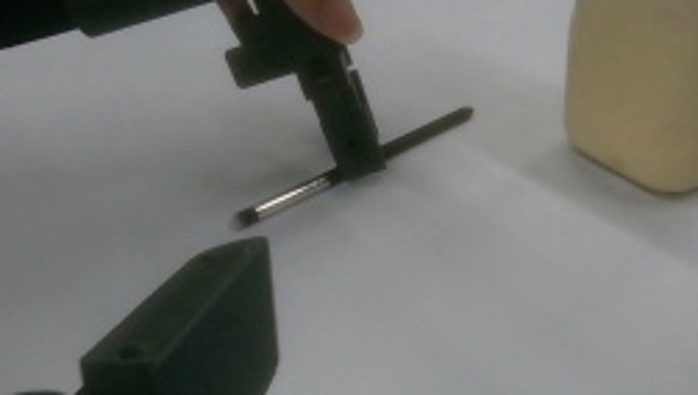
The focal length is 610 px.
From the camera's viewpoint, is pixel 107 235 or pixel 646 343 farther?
pixel 107 235

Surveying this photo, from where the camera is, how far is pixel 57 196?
35.5 centimetres

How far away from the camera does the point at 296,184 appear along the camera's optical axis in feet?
1.073

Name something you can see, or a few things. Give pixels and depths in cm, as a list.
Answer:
- cup (688, 34): 22.1 cm
- brush (410, 140): 33.8 cm

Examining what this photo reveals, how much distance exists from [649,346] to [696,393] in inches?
0.94

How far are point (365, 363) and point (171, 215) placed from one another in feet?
0.480

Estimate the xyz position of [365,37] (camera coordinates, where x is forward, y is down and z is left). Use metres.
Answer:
(0.472, -0.122, -0.015)

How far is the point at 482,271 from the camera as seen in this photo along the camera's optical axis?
0.828ft

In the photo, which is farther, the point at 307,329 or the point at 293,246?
the point at 293,246

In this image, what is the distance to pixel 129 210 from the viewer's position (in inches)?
13.11

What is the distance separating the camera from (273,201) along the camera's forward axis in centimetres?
31.0

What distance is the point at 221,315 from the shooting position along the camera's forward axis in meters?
0.081

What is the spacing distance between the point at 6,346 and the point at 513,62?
1.071 feet

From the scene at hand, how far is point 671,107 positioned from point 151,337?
0.785 ft

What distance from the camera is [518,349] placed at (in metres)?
0.216

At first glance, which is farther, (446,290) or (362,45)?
(362,45)

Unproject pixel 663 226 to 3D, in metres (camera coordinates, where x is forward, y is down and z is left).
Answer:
(0.255, 0.013, -0.142)

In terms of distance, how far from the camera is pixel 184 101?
426 mm
